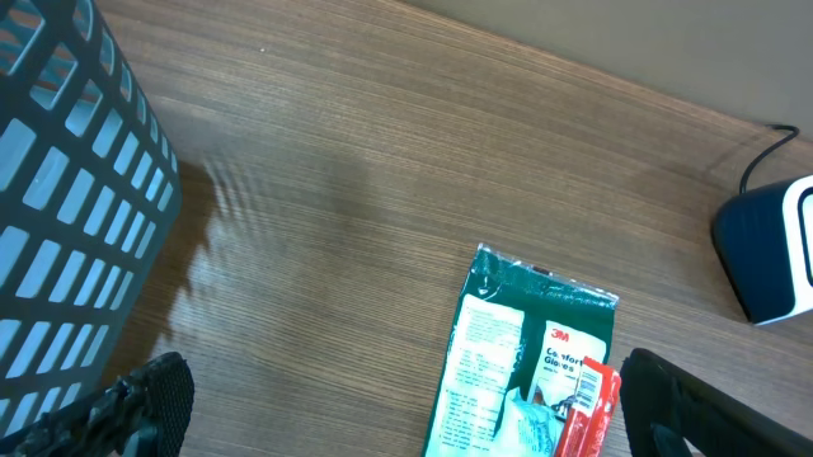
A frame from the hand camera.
fingertip-to-green packet lateral offset - right: 104mm
gripper-frame vertical shift to the white barcode label - down: 192mm
the white barcode label left/right of gripper - right
depth to the green packet - 342mm
the white barcode label distance to camera - 334mm
